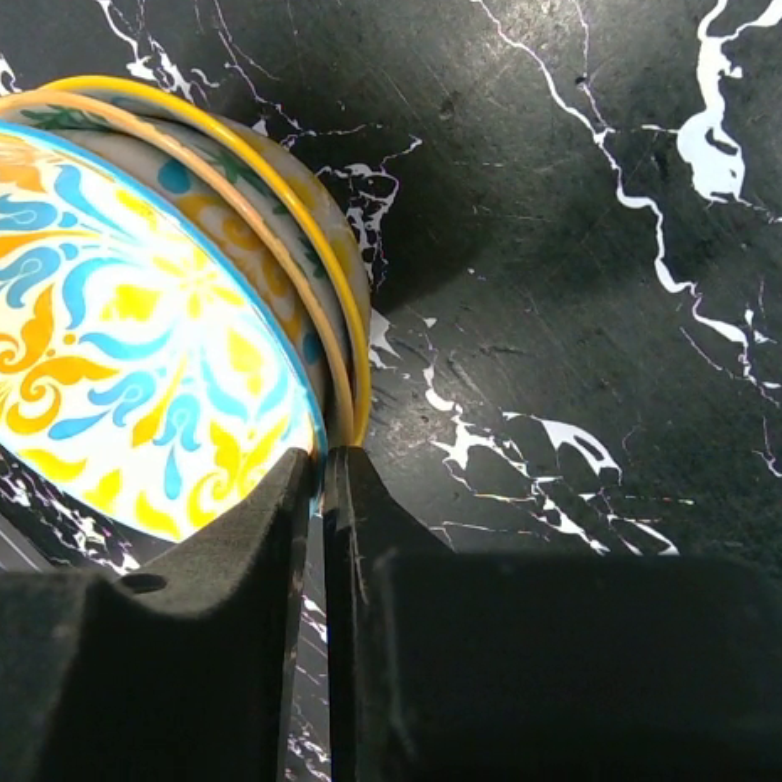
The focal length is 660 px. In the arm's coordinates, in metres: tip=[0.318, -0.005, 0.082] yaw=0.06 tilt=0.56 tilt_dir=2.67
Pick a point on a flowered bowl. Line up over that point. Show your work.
Flowered bowl: at (79, 318)
Going straight down, the gripper lands at: (434, 325)
Gap right in the image ≈ -0.092 m
Gap up in the image ≈ 0.002 m
Image right, in the arm's axes = (cos(yaw), sin(yaw)) = (cos(0.06), sin(0.06)) = (0.998, 0.060)
Image up, in the arm's axes = (-sin(yaw), cos(yaw)) = (-0.060, 0.998)
Move = gap right * image right + gap up * image up = -0.092 * (0.998, 0.060) + 0.002 * (-0.060, 0.998) = (-0.092, -0.004) m
Target = tip + move = (0.318, -0.005) + (-0.092, -0.004) = (0.226, -0.009) m
Distance to move = sqrt((-0.092)^2 + (-0.004)^2) = 0.092 m
Lined up before moving (within 0.02 m)? 0.092 >= 0.02, so no
